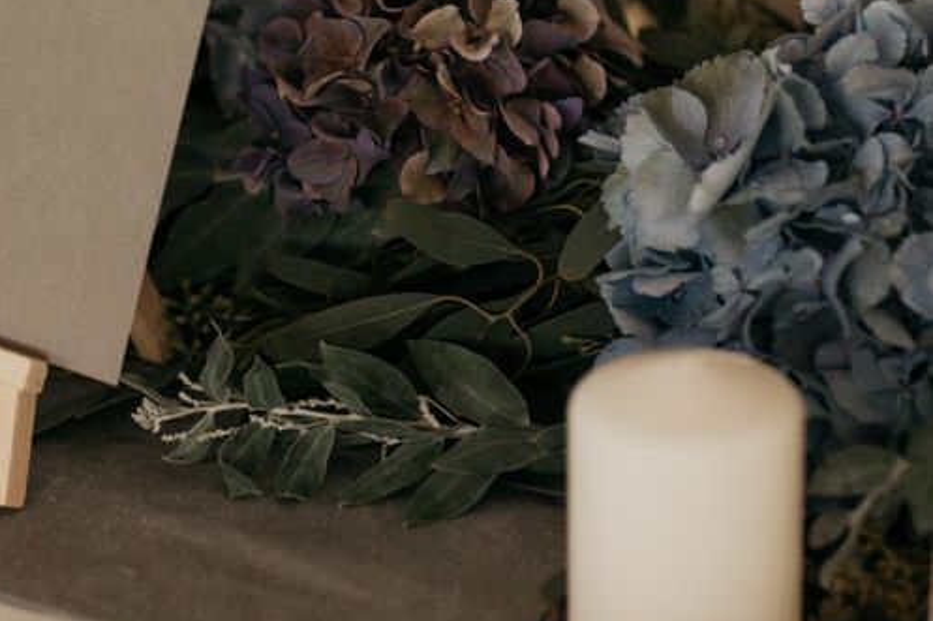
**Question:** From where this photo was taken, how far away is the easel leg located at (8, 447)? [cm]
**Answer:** 97.5

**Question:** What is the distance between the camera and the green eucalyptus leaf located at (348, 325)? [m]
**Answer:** 0.991

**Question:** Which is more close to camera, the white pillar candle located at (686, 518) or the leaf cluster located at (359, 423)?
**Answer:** white pillar candle

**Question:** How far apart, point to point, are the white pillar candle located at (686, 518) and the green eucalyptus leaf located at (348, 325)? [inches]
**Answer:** 7.4

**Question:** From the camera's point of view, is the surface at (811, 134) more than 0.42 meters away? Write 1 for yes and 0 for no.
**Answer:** 1

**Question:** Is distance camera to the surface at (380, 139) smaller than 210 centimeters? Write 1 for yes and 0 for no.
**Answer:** 1

